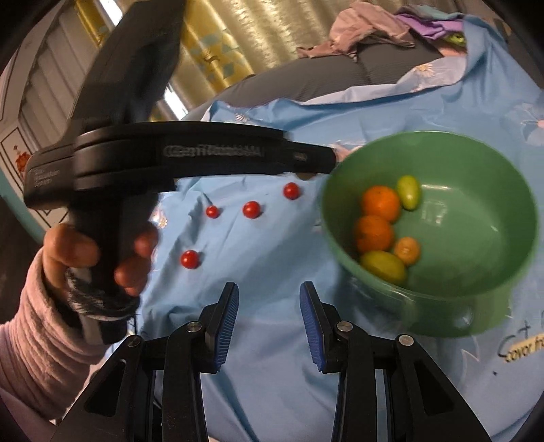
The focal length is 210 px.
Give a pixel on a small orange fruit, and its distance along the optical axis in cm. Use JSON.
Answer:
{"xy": [407, 251], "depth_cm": 15.9}

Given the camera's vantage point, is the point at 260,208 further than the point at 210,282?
Yes

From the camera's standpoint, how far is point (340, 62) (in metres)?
0.434

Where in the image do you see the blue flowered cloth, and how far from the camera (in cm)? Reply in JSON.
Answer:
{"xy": [258, 272], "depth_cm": 25.8}

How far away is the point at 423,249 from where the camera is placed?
168 mm

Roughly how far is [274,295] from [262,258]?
0.064 meters

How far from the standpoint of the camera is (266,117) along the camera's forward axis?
21.26 inches

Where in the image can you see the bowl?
[476,163]

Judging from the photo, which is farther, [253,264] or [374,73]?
[374,73]

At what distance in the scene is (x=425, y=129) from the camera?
11.29 inches

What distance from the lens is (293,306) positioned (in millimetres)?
173

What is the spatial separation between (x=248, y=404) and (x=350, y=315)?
4.94 inches

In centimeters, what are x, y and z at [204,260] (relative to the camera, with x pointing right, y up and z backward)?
(-10.8, -4.5, -32.7)

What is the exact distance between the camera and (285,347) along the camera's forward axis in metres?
0.165

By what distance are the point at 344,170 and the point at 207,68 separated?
108.4 cm

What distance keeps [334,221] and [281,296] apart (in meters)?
0.095

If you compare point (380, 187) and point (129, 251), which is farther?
point (380, 187)

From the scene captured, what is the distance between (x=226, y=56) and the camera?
76.6 cm

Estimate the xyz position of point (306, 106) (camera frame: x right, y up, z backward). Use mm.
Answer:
(101, 359, -509)

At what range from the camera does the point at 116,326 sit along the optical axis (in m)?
0.099
